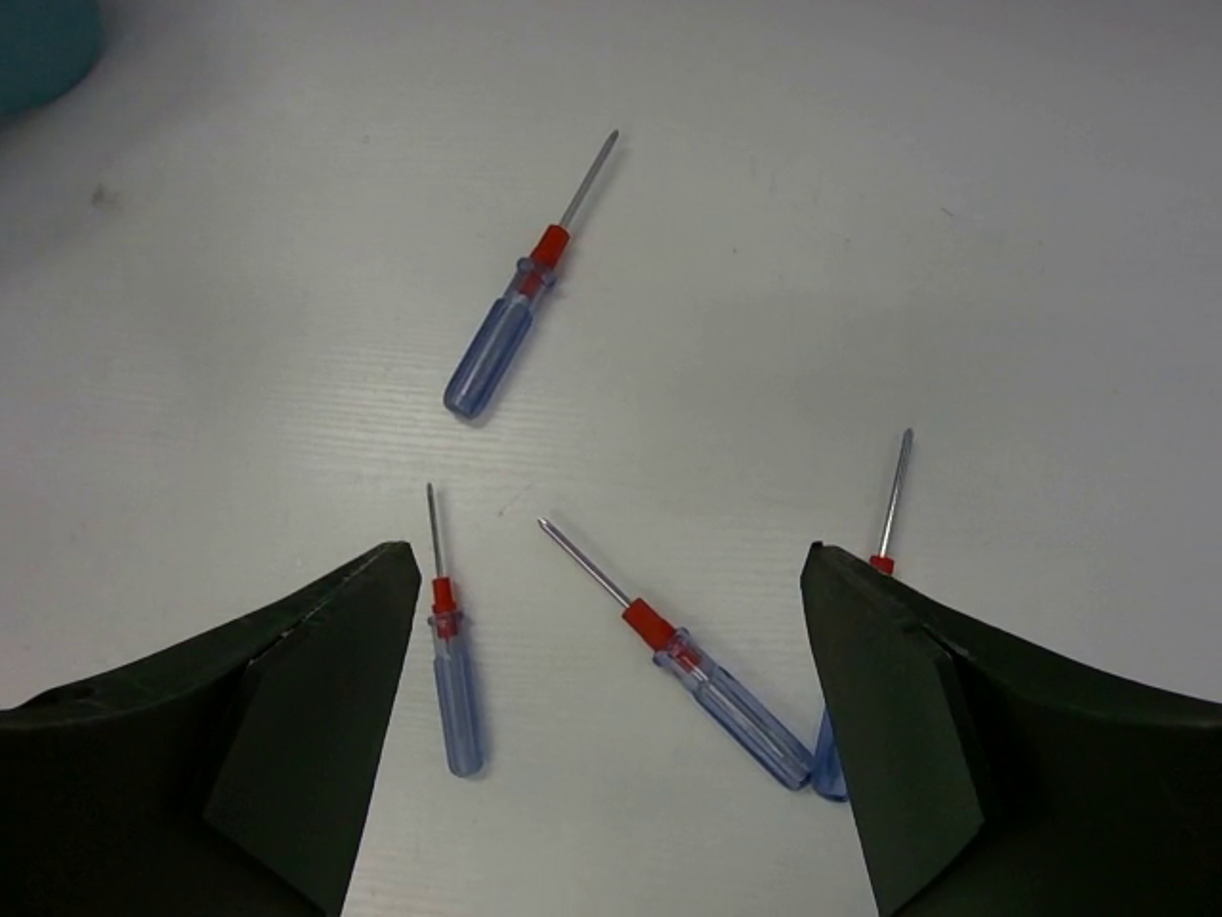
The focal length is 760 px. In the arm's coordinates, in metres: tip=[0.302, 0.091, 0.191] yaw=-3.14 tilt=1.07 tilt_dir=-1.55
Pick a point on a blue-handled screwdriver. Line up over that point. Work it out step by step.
Blue-handled screwdriver: at (451, 650)
Where the gripper would land: (623, 595)
Error right in the image ~ -0.074 m
Error up in the image ~ -0.024 m
Image right, in the arm's axes = (cos(yaw), sin(yaw)) = (cos(-3.14), sin(-3.14)) = (-1.000, -0.002)
Image up, in the arm's axes = (-sin(yaw), cos(yaw)) = (0.002, -1.000)
Move = error right * image right + error up * image up = -0.074 * (-1.000, -0.002) + (-0.024) * (0.002, -1.000) = (0.074, 0.024) m
Goal = tip + move = (0.302, 0.091) + (0.074, 0.024) = (0.376, 0.115) m
Length of the move = sqrt(0.074**2 + 0.024**2) = 0.078 m
Lined up to begin with (within 0.02 m)? 0.078 >= 0.02, so no
